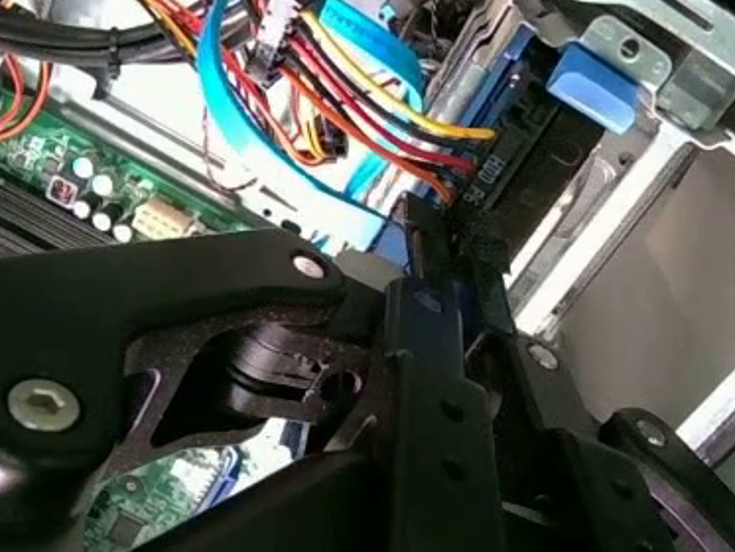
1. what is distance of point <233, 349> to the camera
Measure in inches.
4.2 inches
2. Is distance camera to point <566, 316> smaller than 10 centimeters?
no
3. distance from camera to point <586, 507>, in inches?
3.4 inches
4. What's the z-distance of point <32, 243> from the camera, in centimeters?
32.6 centimeters
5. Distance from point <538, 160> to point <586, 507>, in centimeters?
8.5 centimeters
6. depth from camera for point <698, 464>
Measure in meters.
0.115 meters
